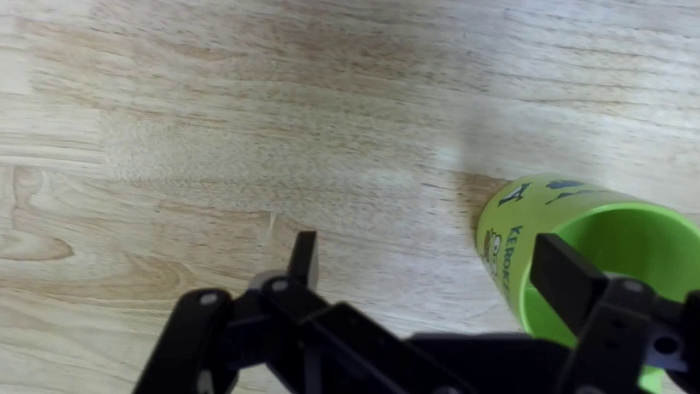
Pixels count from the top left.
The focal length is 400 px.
Let me know the depth of the mug at (527, 218). Reply in plain English. Answer: The depth of the mug at (527, 218) is 0.201 m.
Let me know the depth of the point at (122, 162). Reply in plain English. Answer: The depth of the point at (122, 162) is 0.286 m.
Let me know the depth of the point at (163, 301). Reply in plain English. Answer: The depth of the point at (163, 301) is 0.306 m.
Let me know the depth of the point at (128, 114). Reply in plain English. Answer: The depth of the point at (128, 114) is 0.279 m.
Let me know the depth of the point at (488, 62). Reply in plain English. Answer: The depth of the point at (488, 62) is 0.250 m.
Let me know the depth of the point at (394, 129). Reply in plain English. Answer: The depth of the point at (394, 129) is 0.264 m.
How far away does the point at (426, 221) sit from the point where this was shot? Reply in plain English. Answer: The point at (426, 221) sits 0.274 m from the camera.
What's the camera's distance to the point at (113, 300)? Reply in plain English. Answer: The point at (113, 300) has a depth from the camera of 0.310 m.
